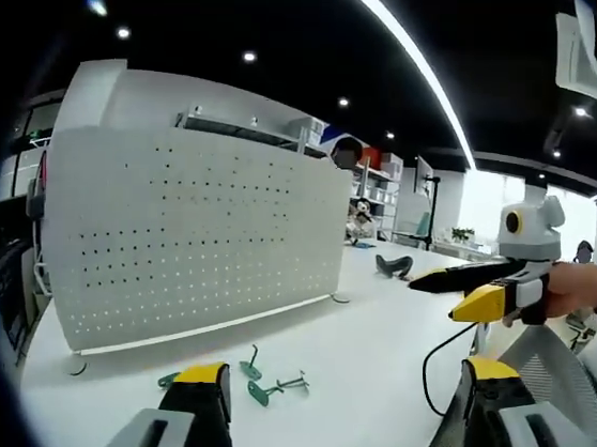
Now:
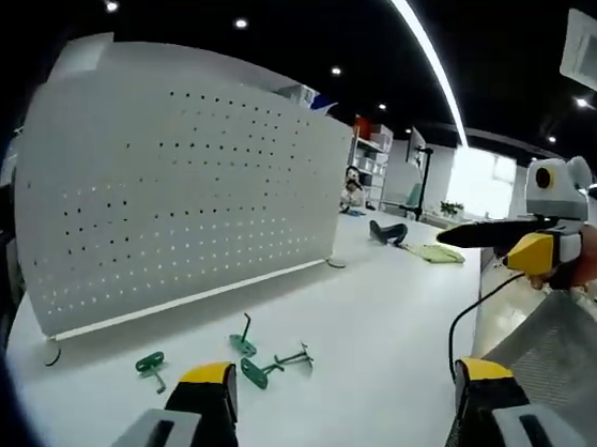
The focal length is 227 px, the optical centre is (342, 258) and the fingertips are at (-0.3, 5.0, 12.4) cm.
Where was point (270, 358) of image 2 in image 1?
[273, 381]
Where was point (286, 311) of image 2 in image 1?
[290, 343]
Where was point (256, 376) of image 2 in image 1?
[260, 397]
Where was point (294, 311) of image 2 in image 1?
[298, 343]
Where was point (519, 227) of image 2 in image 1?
[488, 271]
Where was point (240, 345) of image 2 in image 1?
[248, 371]
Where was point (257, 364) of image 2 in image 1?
[261, 386]
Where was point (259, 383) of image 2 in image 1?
[262, 402]
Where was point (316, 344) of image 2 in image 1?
[314, 373]
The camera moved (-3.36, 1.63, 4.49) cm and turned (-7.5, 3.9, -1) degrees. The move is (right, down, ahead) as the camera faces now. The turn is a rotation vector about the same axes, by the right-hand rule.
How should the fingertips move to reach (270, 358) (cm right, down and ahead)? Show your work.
Match in image 1: (273, 381)
Lens distortion: too large to triangulate
Depth ≈ 25.9 cm
Right of the camera ≈ -9.2 cm
Down from the camera ≈ 12.7 cm
From the fingertips = (right, down, depth) - fingertips = (-9.2, 12.7, 25.9) - (-0.3, 5.0, 12.4) = (-8.9, 7.7, 13.5) cm
Is that point where the fingertips would close? no
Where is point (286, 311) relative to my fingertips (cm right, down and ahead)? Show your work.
Match in image 1: (290, 343)
Lens distortion: too large to triangulate
Depth ≈ 36.7 cm
Right of the camera ≈ -9.5 cm
Down from the camera ≈ 9.0 cm
From the fingertips = (right, down, depth) - fingertips = (-9.5, 9.0, 36.7) - (-0.3, 5.0, 12.4) = (-9.2, 4.0, 24.3) cm
Is that point where the fingertips would close? no
